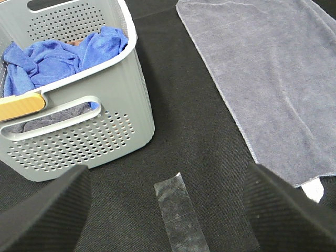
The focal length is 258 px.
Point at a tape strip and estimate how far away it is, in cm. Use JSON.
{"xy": [178, 217], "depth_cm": 35.9}
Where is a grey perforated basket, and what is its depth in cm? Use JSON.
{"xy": [104, 100], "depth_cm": 32.7}
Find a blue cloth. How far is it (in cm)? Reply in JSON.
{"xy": [58, 54], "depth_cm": 52.8}
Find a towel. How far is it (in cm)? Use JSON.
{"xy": [273, 73], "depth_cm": 50.8}
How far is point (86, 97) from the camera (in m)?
0.310
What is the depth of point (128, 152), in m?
0.425
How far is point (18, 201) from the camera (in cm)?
41.4
